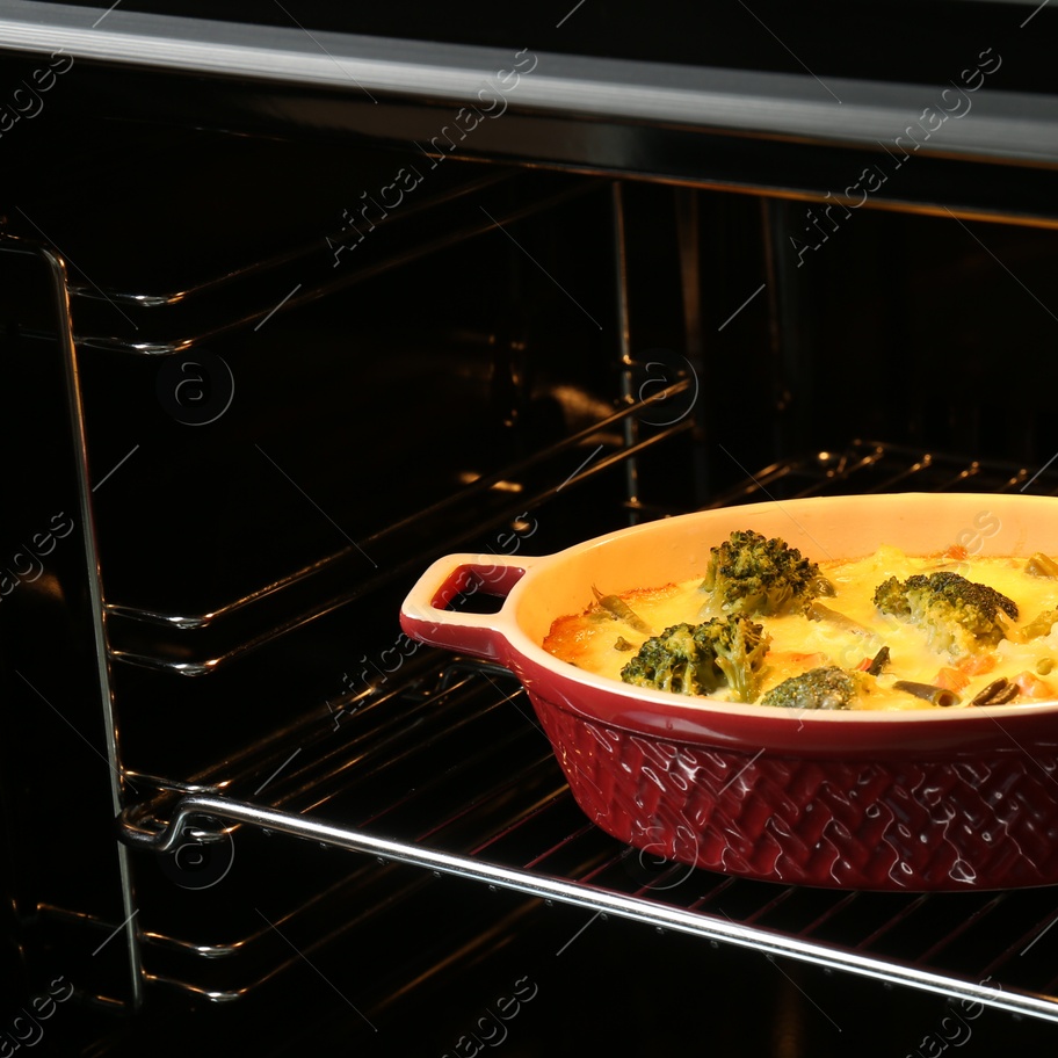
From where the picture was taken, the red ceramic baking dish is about 33.1 inches away.
